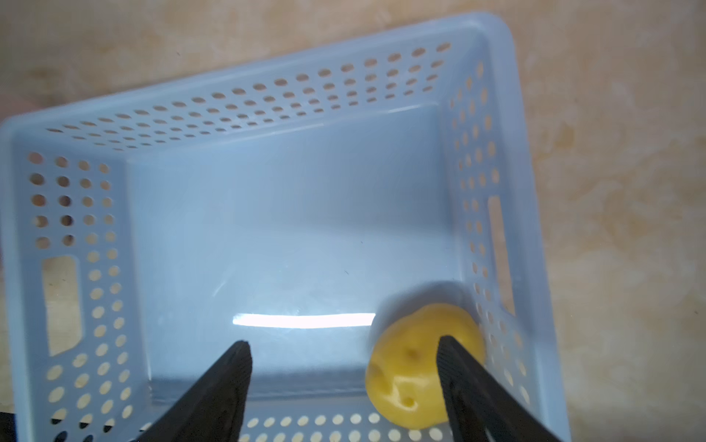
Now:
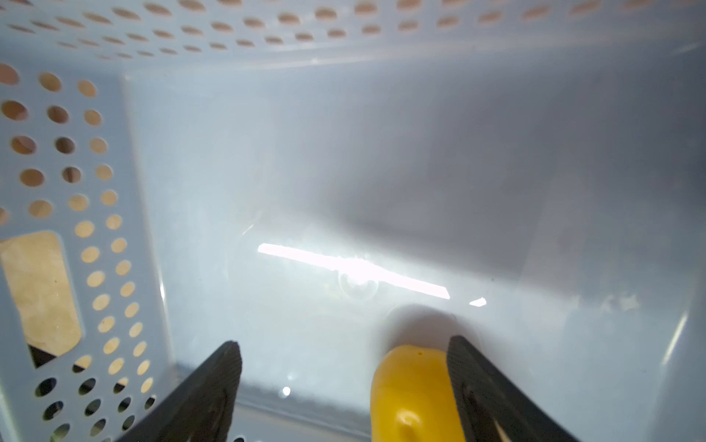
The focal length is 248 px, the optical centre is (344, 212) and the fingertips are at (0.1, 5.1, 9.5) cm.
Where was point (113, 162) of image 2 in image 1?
[115, 213]
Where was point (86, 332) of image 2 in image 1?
[85, 334]
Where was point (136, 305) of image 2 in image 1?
[122, 320]
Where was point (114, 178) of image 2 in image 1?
[115, 223]
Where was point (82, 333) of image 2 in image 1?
[82, 335]
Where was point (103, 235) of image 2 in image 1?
[104, 262]
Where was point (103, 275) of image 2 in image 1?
[101, 292]
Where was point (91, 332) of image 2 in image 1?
[89, 334]
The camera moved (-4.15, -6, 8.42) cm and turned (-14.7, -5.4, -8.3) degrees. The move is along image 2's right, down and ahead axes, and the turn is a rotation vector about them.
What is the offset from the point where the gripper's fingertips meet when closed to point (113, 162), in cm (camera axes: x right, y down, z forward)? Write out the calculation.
In image 1: (115, 213)
Lens distortion: small, but non-square pixels can throw off triangulation
Depth by eye ≈ 15.2 cm
Right of the camera ≈ -14.2 cm
Down from the camera ≈ -2.8 cm
From the fingertips = (right, down, depth) - fingertips = (-14.2, -2.8, 15.2) - (0.1, 5.1, 9.5) = (-14.3, -7.9, 5.7) cm
Between the fingers? no
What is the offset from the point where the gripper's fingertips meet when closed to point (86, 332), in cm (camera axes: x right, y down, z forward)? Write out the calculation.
In image 1: (85, 334)
Lens distortion: small
Corrected for the turn = (85, 334) rotated by (14.7, 5.4, 8.3) degrees = (136, 226)
Parallax in y = 226 - 332 = -106 px
Pixels from centre = 226 - 212 = 14 px
Depth = (focal length * move down - pixels from centre * move ahead) / parallax = (248 * (-6) - 14 * 8.42) / (-106) = (-1488 - 117.88) / (-106) = -1605.88 / (-106) = 15.1 cm
Right of the camera ≈ -15.7 cm
Down from the camera ≈ 6.9 cm
From the fingertips = (right, down, depth) - fingertips = (-15.7, 6.9, 15.1) - (0.1, 5.1, 9.5) = (-15.8, 1.8, 5.6) cm
Between the fingers? no
